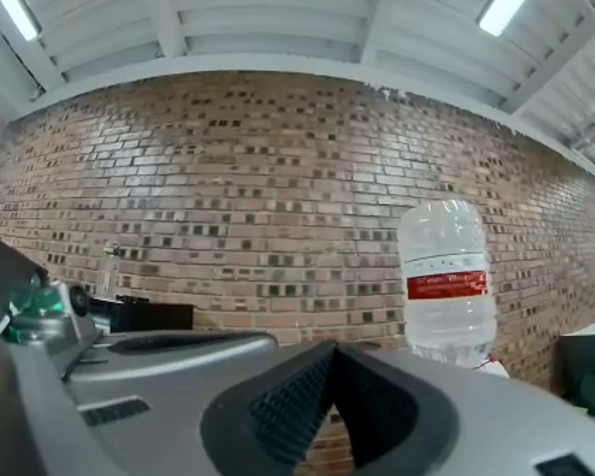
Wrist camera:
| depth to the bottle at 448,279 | 0.389m |
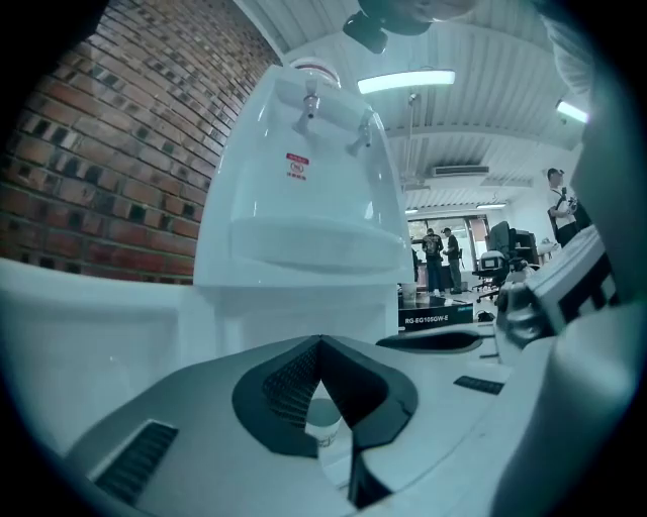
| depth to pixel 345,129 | 0.261m |
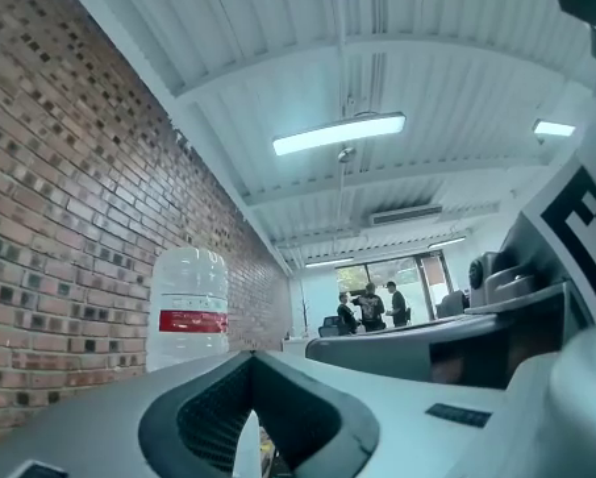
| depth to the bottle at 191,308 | 0.431m |
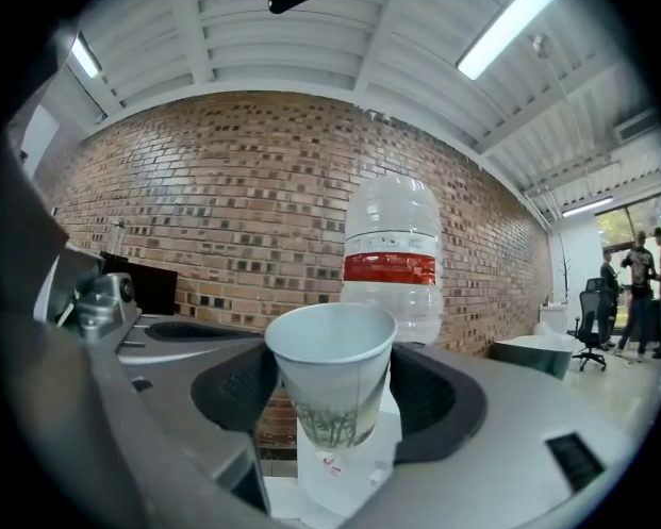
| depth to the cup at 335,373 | 0.056m |
